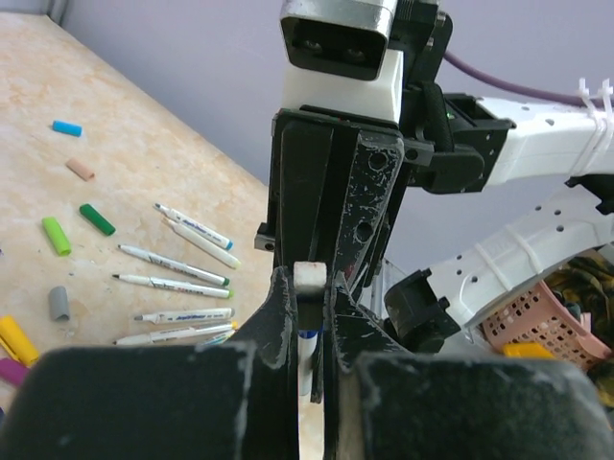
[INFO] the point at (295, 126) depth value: 6.5 inches
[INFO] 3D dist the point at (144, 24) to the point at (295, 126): 26.6 inches
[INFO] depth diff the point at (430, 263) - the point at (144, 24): 4.6 inches
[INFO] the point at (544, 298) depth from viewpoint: 30.0 inches
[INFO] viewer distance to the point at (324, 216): 7.1 inches
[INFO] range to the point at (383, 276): 29.4 inches
